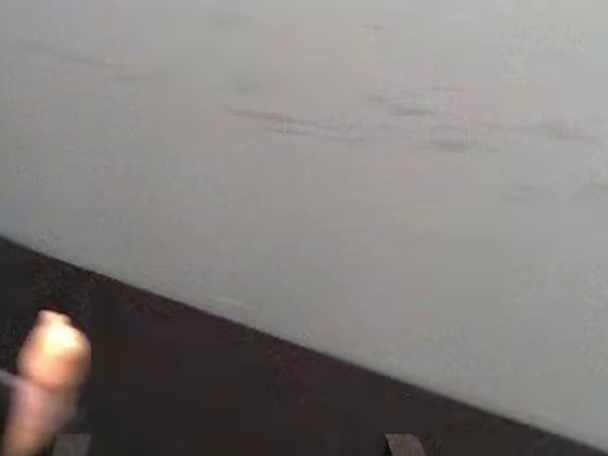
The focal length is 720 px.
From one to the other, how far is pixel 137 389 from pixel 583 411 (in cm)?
27.3

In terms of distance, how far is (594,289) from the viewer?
0.433 metres

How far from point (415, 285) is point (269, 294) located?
11.1 cm

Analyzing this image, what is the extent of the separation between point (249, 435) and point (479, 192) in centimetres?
19.7

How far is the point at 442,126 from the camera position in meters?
0.439

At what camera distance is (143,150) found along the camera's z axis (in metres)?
0.538

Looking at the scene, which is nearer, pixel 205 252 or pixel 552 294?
pixel 552 294

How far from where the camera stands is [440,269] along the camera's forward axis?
1.538 ft

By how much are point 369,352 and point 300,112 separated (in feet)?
0.570

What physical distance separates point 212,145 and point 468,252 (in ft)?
0.618

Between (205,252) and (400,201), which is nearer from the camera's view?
(400,201)

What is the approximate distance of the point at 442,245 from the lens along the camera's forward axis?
1.520ft

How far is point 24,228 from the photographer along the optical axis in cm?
62.4

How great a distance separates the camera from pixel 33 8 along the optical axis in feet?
1.764

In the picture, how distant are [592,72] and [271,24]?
189 millimetres

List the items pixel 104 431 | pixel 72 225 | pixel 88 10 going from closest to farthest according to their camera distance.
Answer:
1. pixel 104 431
2. pixel 88 10
3. pixel 72 225

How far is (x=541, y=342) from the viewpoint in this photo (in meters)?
0.457

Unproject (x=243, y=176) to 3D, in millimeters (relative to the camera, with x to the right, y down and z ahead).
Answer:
(-44, -37, 508)

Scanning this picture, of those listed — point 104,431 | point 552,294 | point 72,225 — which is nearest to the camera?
point 104,431

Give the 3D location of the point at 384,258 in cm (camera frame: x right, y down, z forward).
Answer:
(5.1, 2.0, 48.4)

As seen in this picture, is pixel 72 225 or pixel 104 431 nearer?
pixel 104 431

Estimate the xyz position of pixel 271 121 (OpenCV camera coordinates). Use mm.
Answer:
(-23, -72, 485)

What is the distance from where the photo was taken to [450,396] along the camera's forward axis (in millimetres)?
496
